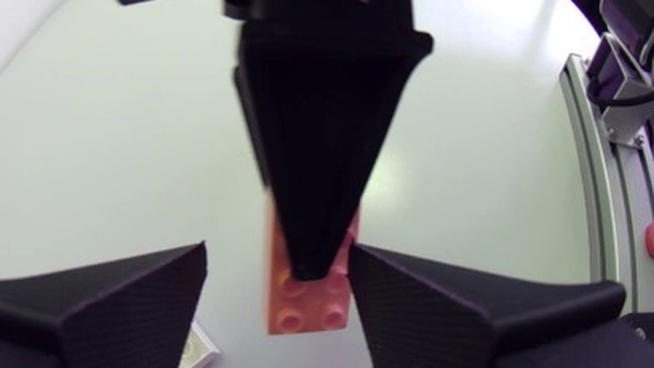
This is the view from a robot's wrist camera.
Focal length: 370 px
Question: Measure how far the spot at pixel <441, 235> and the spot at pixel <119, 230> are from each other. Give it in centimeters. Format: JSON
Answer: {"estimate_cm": 27.3}

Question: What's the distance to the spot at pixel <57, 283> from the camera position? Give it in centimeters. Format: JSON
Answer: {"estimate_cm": 5.9}

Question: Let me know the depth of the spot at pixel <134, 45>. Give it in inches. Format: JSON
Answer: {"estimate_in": 16.5}

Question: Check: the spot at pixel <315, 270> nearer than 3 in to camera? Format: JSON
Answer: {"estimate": false}

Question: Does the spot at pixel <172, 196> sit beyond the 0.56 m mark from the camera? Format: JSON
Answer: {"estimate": false}

